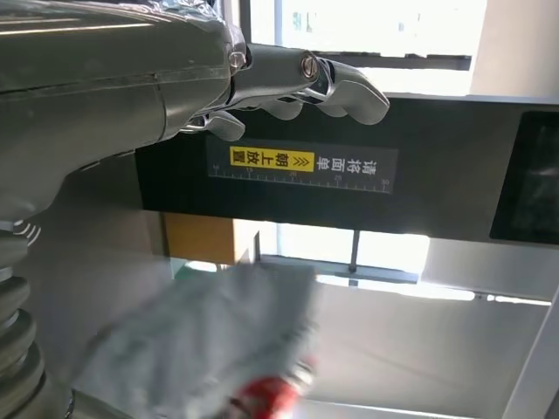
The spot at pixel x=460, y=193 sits 30.8 cm from the camera.
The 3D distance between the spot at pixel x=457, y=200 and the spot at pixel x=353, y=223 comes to 9.0 cm.
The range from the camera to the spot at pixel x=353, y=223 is 34.5 cm.
